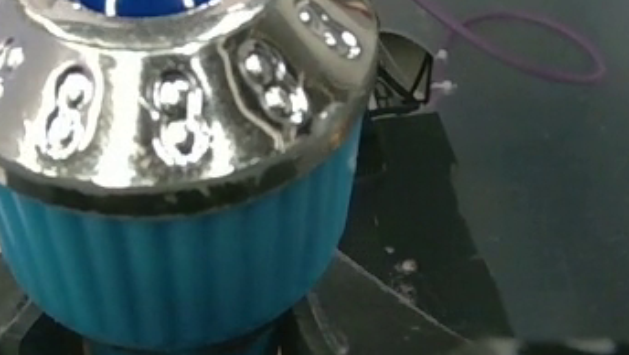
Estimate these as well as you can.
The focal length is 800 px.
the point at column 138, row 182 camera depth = 61 millimetres
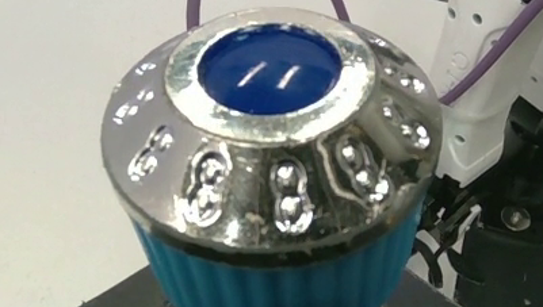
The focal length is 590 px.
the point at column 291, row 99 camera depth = 69 millimetres
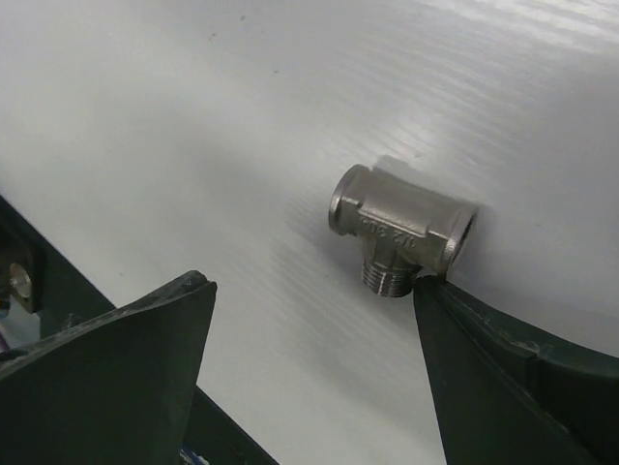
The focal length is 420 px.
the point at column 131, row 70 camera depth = 212 millimetres
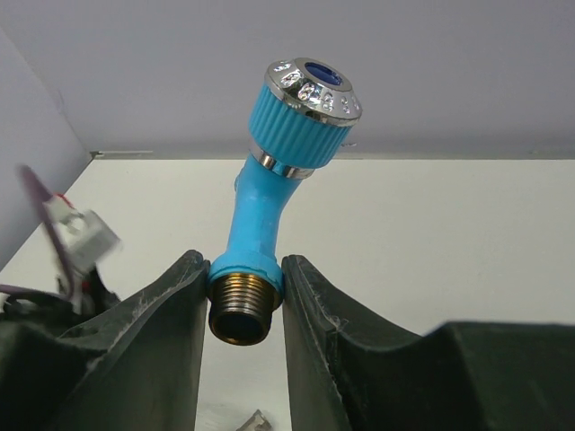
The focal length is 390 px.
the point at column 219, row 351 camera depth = 551 millimetres
